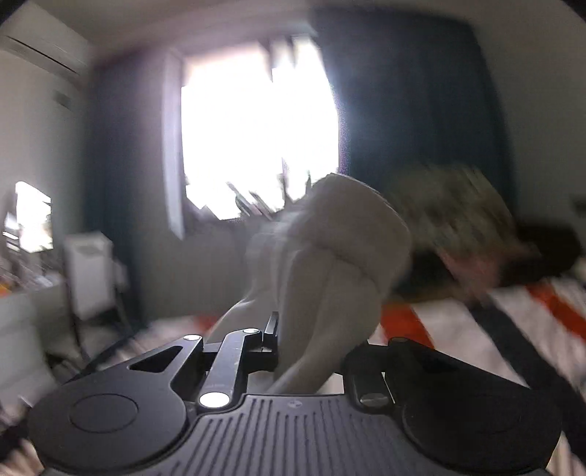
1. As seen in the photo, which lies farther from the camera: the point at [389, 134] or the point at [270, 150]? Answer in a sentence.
Of the two, the point at [389, 134] and the point at [270, 150], the farther is the point at [270, 150].
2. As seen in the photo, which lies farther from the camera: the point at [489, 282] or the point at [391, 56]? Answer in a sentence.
Of the two, the point at [489, 282] and the point at [391, 56], the farther is the point at [391, 56].
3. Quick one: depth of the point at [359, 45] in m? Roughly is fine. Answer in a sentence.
In this image, the depth of the point at [359, 45] is roughly 1.4 m.
